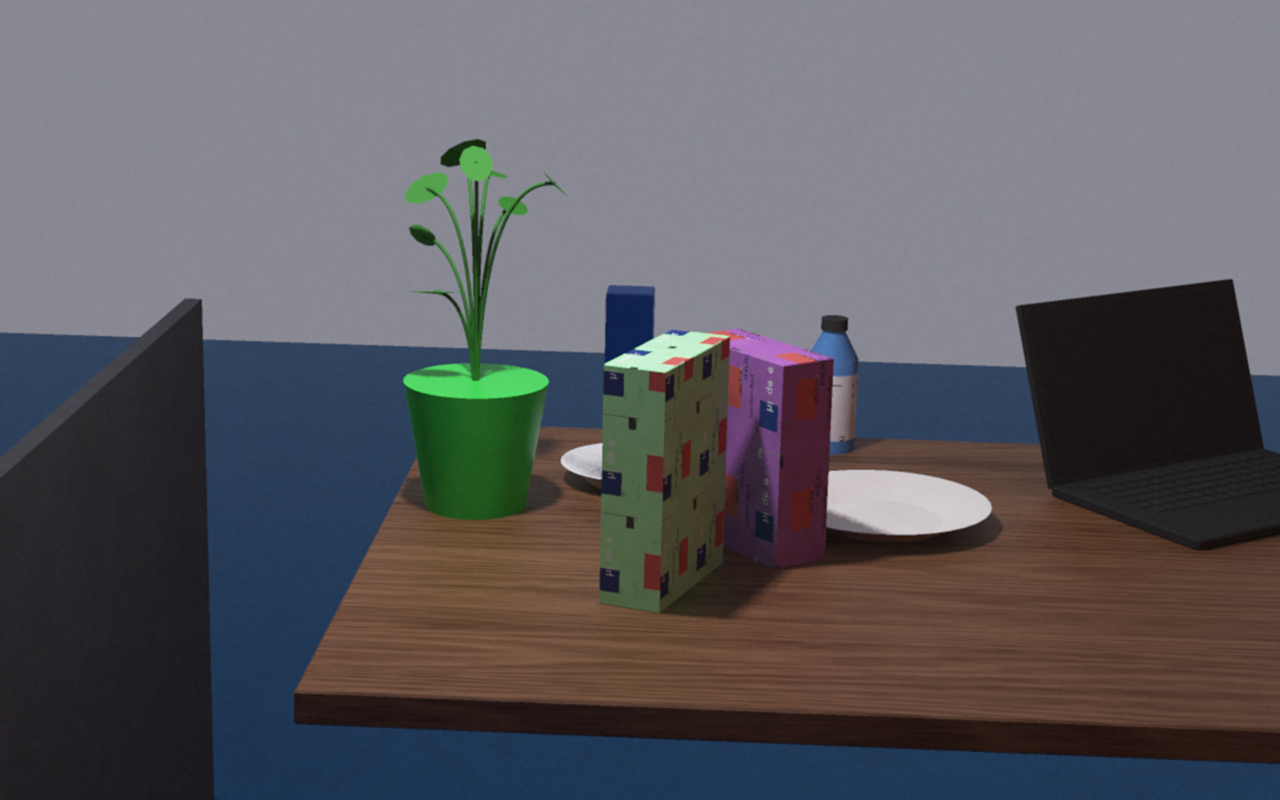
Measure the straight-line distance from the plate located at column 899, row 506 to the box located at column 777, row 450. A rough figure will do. Around 1 foot
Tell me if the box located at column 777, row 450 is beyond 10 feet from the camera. No
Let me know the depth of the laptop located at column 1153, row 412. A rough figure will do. Around 8 feet
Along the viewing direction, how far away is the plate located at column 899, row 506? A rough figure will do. Around 8 feet
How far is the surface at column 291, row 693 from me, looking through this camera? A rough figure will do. Around 14 feet
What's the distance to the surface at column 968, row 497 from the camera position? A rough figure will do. Around 8 feet
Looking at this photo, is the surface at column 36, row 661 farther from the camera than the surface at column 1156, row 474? No
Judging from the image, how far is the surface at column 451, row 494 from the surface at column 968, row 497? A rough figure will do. Around 2 feet
